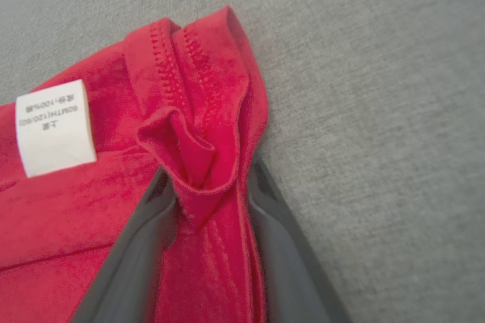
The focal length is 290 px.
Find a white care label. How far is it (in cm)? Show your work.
Location: (55, 136)
Edge pixels: (44, 89), (63, 168)
Span in the image = √((63 - 44)² + (168 - 89)²) = 81 px
Physical span ≈ 3.0 cm
Depth = focal length × physical span / span in the image = 290 × 3.0 / 81 = 10.7 cm
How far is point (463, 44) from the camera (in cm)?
8.1
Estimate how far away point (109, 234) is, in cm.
8.9
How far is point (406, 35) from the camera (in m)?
0.089
